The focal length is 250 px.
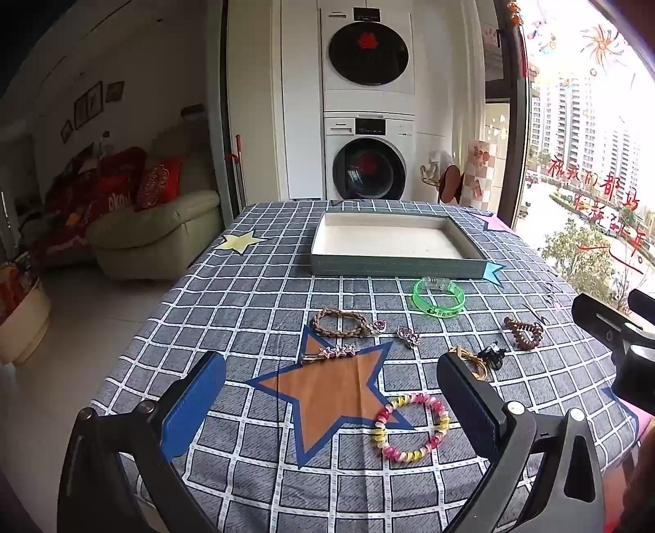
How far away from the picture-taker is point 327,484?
14.9cm

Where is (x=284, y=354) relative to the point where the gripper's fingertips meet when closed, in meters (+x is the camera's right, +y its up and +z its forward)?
(-0.049, -0.046, 0.133)

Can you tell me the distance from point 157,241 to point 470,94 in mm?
1962

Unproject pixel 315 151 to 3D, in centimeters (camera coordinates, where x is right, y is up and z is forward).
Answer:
(-9.5, 84.3, 150.7)

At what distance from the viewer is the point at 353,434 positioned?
0.613ft

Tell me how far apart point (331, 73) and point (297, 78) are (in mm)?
221

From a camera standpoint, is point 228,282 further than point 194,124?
No

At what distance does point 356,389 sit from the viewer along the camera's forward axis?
22.5cm

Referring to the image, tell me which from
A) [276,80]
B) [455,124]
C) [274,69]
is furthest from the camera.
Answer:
[455,124]

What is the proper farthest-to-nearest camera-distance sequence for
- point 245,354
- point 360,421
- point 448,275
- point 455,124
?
point 455,124, point 448,275, point 245,354, point 360,421

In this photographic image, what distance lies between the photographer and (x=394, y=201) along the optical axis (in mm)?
704

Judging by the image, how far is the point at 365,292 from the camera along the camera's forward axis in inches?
13.81

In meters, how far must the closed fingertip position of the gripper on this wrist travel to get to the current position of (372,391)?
0.122

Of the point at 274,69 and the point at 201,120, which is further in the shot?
the point at 201,120

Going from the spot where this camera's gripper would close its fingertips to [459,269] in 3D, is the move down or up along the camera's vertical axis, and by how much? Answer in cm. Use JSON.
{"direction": "up", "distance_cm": 5.1}

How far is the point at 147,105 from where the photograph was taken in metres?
1.559

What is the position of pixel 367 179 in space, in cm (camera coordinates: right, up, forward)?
(23.2, 63.7, 149.4)

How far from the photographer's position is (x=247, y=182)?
50.97 inches

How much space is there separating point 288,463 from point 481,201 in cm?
140.3

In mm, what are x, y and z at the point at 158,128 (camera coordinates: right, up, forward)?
(-1668, 1475, 1699)

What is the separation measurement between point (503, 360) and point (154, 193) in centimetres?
190.4

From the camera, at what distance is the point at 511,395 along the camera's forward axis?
195mm

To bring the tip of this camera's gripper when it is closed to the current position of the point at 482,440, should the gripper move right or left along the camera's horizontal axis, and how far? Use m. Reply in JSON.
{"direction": "right", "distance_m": 0.049}

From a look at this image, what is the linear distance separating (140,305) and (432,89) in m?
2.284

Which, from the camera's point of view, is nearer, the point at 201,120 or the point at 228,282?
the point at 228,282

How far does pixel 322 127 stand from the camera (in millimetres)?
1407

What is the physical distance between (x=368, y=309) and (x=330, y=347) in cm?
7.7
